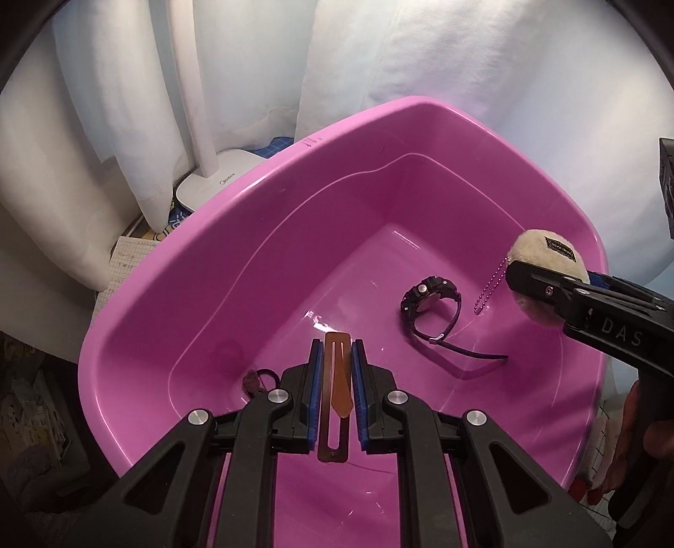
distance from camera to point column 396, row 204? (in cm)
30.6 cm

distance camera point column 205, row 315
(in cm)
14.1 cm

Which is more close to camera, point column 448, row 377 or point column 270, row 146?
point column 448, row 377

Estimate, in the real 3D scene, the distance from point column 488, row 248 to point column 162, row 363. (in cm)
33.3 cm

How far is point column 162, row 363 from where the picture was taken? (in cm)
12.0 cm

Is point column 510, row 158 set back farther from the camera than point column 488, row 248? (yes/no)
no

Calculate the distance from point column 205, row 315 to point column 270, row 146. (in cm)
36.8 cm

